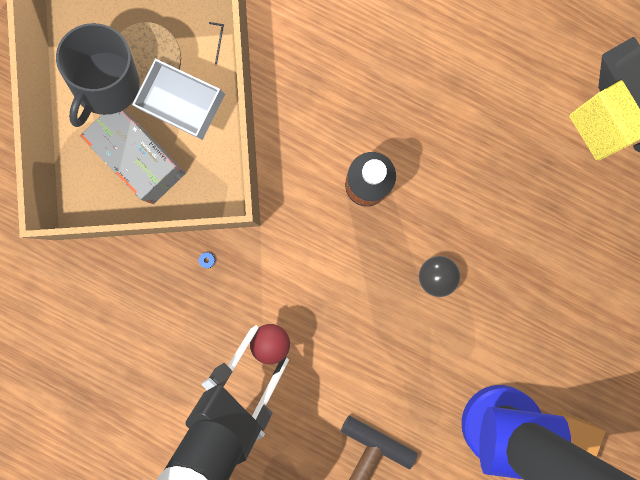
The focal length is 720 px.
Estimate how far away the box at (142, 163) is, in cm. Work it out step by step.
Actual span: about 13.3 cm
Opposite edges: (98, 118), (167, 190)
Span in pixels = sqrt((167 - 98)^2 + (190 - 118)^2) = 100 px
Depth = focal length * actual span / span in pixels = 720 * 13.3 / 100 = 95.8 cm
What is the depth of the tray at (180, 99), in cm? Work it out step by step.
Actual span: about 10.9 cm
Opposite edges: (144, 81), (213, 116)
Span in pixels = sqrt((213 - 144)^2 + (116 - 81)^2) = 77 px
Depth = focal length * actual span / span in pixels = 720 * 10.9 / 77 = 101.9 cm
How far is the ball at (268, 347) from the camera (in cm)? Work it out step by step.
Actual span: about 5.0 cm
Opposite edges: (261, 362), (280, 327)
Span in pixels = sqrt((280 - 261)^2 + (362 - 327)^2) = 40 px
Depth = focal length * actual span / span in pixels = 720 * 5.0 / 40 = 90.0 cm
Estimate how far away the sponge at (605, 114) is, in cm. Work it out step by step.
Actual span: about 6.0 cm
Opposite edges: (594, 96), (625, 147)
Span in pixels = sqrt((625 - 594)^2 + (147 - 96)^2) = 60 px
Depth = focal length * actual span / span in pixels = 720 * 6.0 / 60 = 72.0 cm
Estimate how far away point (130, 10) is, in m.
1.052
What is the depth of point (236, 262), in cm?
104.2
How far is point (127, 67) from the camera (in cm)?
89.6
